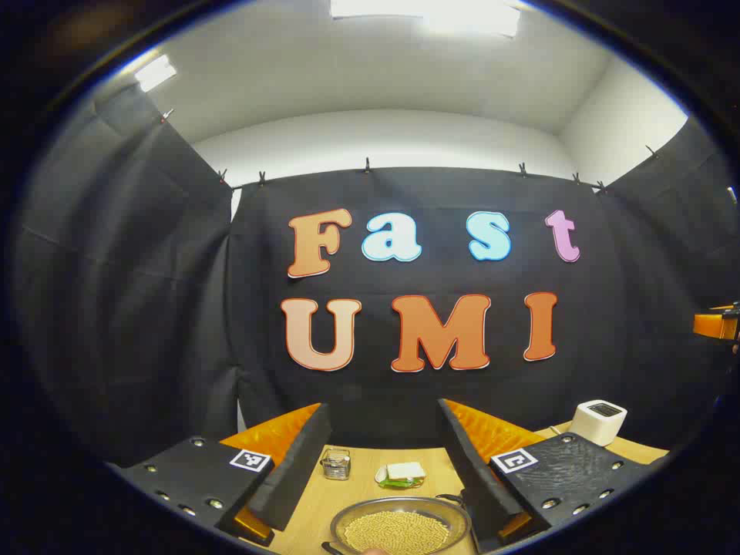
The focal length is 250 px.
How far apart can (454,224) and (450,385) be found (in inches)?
26.03

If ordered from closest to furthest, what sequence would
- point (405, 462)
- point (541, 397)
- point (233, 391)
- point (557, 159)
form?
point (405, 462), point (541, 397), point (233, 391), point (557, 159)

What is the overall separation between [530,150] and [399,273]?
6.592 ft

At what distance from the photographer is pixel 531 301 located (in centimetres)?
73.4

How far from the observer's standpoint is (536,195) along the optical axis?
0.846 metres

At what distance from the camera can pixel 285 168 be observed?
1877 millimetres

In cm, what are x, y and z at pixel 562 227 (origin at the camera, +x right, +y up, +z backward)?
(79.4, 24.0, -77.3)

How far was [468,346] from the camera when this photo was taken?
0.750 m

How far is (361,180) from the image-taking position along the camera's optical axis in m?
1.000

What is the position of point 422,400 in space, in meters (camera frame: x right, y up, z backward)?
(0.180, -0.487, -0.746)

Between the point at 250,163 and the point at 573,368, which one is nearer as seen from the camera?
the point at 573,368

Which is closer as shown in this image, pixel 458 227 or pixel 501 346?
pixel 501 346

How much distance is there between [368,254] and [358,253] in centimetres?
4.1

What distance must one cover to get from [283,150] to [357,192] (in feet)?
5.046

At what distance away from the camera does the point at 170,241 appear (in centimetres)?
71.1

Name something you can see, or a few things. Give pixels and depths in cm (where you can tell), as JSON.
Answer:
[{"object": "small metal-framed jar", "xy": [334, 463], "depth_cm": 50.5}, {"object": "wooden table", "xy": [318, 509]}, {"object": "white box appliance", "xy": [600, 419]}, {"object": "round metal pot", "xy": [400, 527]}]

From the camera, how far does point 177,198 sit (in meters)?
0.748

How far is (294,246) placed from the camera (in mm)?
958
